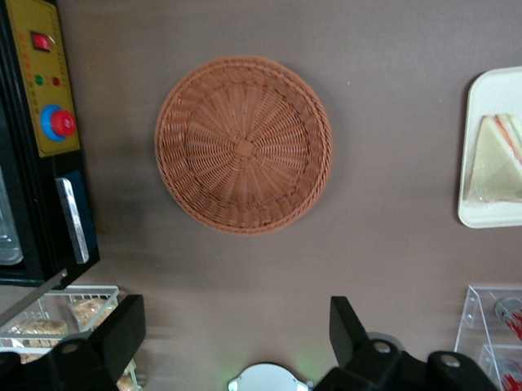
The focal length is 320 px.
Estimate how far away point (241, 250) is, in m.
0.64
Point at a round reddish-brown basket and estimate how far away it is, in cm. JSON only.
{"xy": [243, 132], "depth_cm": 54.3}
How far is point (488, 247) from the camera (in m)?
0.58
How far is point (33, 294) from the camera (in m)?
0.48
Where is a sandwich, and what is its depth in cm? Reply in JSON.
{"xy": [495, 181], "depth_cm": 49.2}
